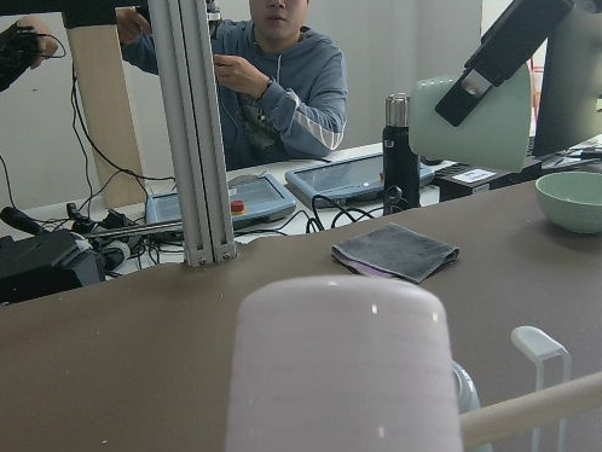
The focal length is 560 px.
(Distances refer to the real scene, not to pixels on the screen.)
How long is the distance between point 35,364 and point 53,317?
0.093 meters

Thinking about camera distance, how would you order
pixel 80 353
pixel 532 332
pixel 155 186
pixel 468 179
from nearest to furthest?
pixel 532 332
pixel 80 353
pixel 468 179
pixel 155 186

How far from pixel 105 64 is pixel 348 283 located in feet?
3.857

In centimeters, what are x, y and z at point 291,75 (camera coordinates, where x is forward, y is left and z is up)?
(145.3, 2.3, 39.1)

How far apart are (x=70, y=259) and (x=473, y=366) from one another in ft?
1.786

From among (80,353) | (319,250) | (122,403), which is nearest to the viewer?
(122,403)

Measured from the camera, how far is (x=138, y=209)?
1227mm

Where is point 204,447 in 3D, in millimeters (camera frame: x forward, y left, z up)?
(458, 78, -179)

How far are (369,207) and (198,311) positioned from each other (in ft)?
1.881

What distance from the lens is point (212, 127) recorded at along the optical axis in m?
0.694

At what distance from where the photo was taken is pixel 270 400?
127mm

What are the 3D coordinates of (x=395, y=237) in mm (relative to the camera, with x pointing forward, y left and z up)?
(780, -132, -16)

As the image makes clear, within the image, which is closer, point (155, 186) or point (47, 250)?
point (47, 250)

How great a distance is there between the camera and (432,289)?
665 millimetres

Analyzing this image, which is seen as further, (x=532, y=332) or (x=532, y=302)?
(x=532, y=302)

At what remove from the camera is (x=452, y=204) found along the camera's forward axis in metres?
0.902

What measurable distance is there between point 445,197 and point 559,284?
0.499 metres

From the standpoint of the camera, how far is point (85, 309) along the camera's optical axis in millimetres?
672

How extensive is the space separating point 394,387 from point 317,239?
0.685m

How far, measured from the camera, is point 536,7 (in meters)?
0.357

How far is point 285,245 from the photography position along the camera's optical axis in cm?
79.8

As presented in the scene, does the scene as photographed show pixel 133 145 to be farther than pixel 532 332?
Yes

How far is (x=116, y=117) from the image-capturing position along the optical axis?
1217 mm
